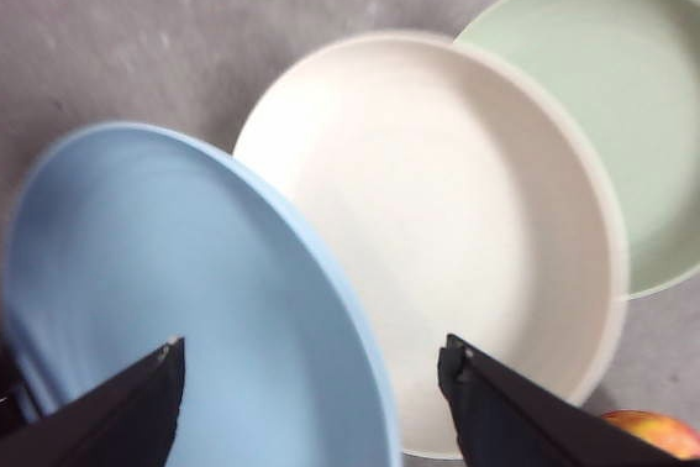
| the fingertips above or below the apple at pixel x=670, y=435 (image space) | Above. |
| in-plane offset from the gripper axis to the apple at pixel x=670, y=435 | 204 millimeters right; 145 millimeters down. |
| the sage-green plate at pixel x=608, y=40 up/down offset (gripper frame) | 67 millimeters up. |
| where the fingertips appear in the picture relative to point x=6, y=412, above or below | Above. |
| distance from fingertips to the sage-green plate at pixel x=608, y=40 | 307 millimeters. |
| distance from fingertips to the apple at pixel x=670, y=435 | 291 millimeters. |
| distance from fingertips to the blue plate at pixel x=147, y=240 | 125 millimeters. |
